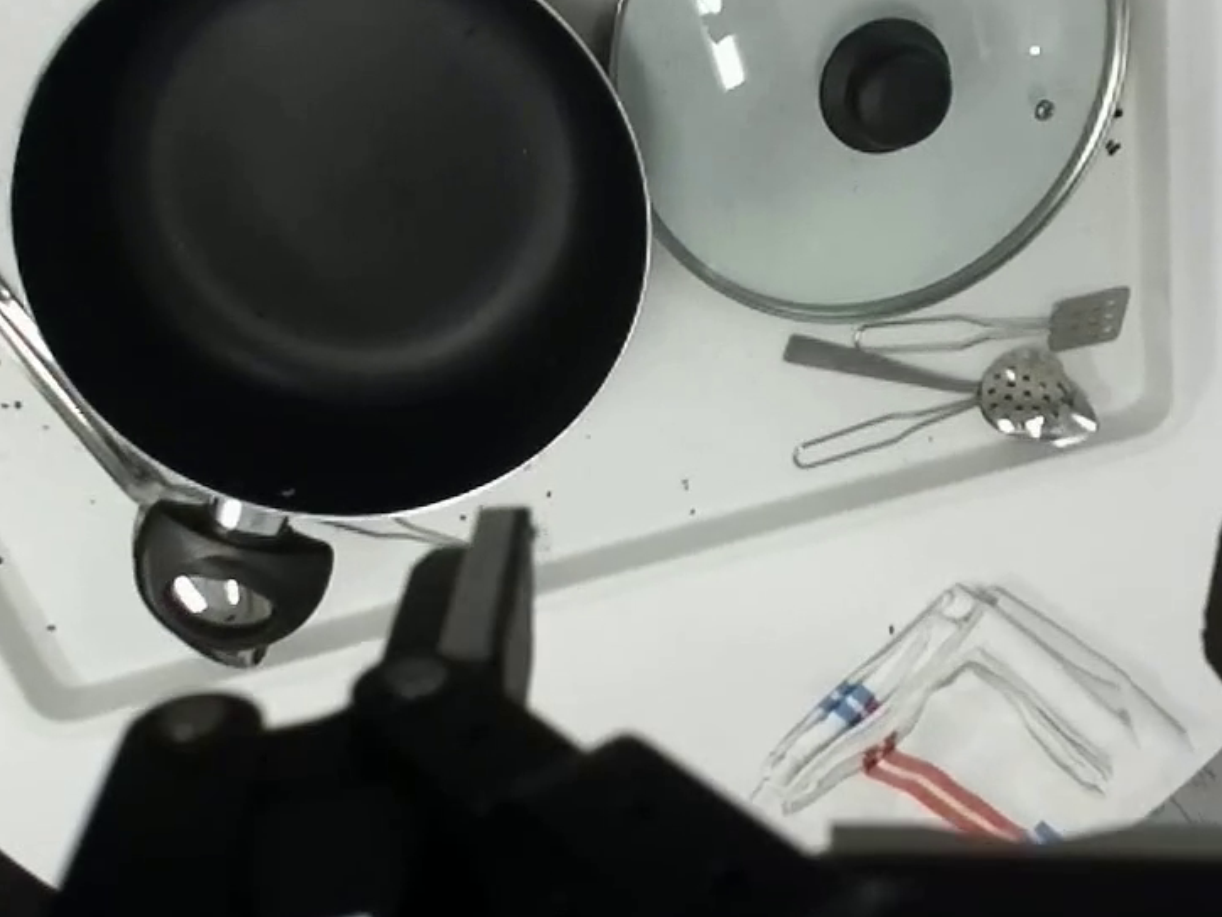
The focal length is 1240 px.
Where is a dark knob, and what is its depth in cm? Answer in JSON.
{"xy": [890, 76], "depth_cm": 53.8}
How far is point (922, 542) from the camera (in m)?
0.725
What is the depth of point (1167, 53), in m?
0.603
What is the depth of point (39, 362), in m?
0.594
